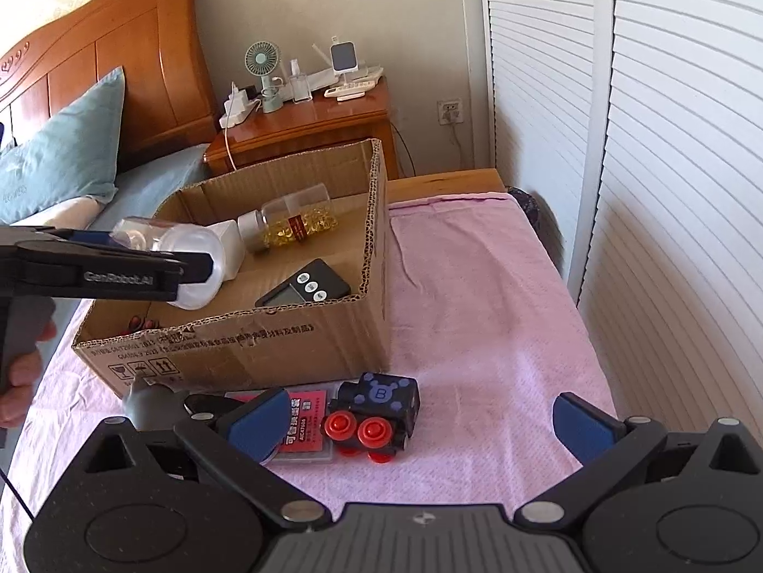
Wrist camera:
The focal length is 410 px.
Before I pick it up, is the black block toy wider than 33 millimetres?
yes
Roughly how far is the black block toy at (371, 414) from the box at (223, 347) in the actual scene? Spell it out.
one hundred seven millimetres
